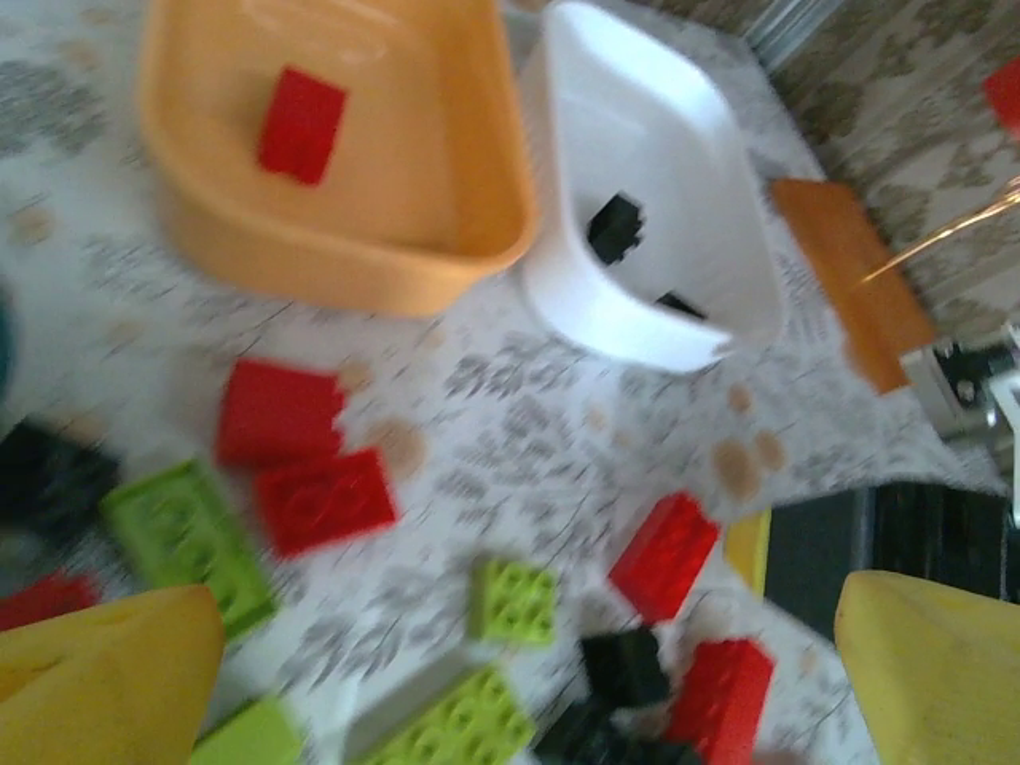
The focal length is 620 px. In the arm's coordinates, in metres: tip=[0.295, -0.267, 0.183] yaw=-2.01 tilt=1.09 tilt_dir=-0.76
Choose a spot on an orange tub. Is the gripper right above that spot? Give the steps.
Orange tub: at (419, 211)
Spot straight below the gripper: (288, 697)
Gap right in the picture ≈ 0.025 m
Gap up in the picture ≈ 0.237 m
Picture right, in the arm's axes = (cos(yaw), sin(yaw)) = (cos(-2.01), sin(-2.01)) = (-0.425, -0.905)
Picture up, in the arm's axes = (-sin(yaw), cos(yaw)) = (0.905, -0.425)
Move = gap right × picture right + gap up × picture up = 0.025 × (-0.425, -0.905) + 0.237 × (0.905, -0.425) = (0.204, -0.123) m
Goal = tip + move = (0.295, -0.267) + (0.204, -0.123) = (0.499, -0.390) m
Distance to move = √(0.204² + (-0.123)²) = 0.238 m
Lined up (within 0.02 m)? 0.238 ≥ 0.02, so no
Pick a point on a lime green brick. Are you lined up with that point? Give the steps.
Lime green brick: at (512, 593)
Spot straight below the gripper: (288, 697)
Gap right in the picture ≈ 0.079 m
Gap up in the picture ≈ 0.039 m
Picture right, in the arm's axes = (cos(yaw), sin(yaw)) = (cos(-2.01), sin(-2.01)) = (-0.425, -0.905)
Picture up, in the arm's axes = (-sin(yaw), cos(yaw)) = (0.905, -0.425)
Move = gap right × picture right + gap up × picture up = 0.079 × (-0.425, -0.905) + 0.039 × (0.905, -0.425) = (0.002, -0.088) m
Goal = tip + move = (0.295, -0.267) + (0.002, -0.088) = (0.297, -0.355) m
Distance to move = √(0.002² + (-0.088)²) = 0.088 m
Lined up (within 0.02 m)? 0.088 ≥ 0.02, so no
